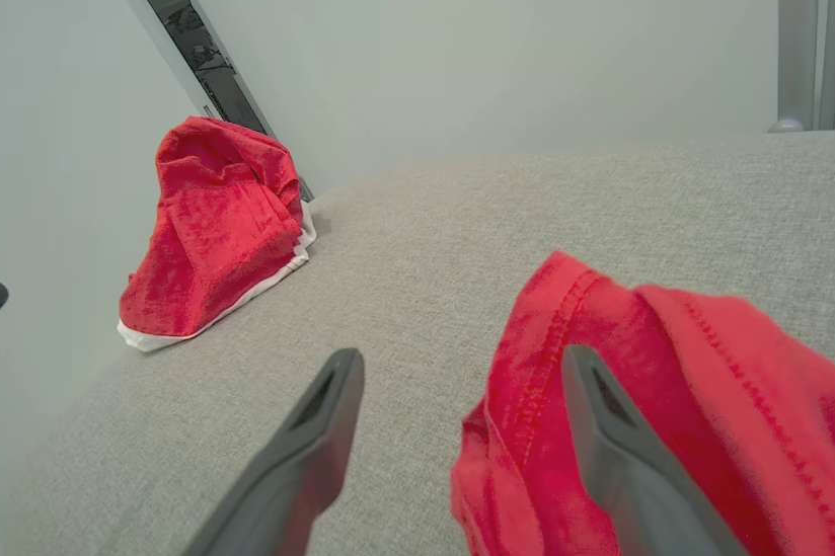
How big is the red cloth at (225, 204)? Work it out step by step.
True size ≈ 17.8 cm
Edges: (193, 333), (245, 129)
Size in pixels = √((245 - 193)² + (333 - 129)²) = 211 px
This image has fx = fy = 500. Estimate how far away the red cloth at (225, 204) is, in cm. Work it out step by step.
Distance from the camera = focal length × true size / size in pixels = 500 × 17.8 / 211 = 42.2 cm
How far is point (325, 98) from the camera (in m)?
0.972
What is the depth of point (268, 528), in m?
0.068
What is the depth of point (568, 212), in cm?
32.7
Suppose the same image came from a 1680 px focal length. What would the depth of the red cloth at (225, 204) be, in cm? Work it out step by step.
Distance from the camera = focal length × true size / size in pixels = 1680 × 17.8 / 211 = 141.7 cm
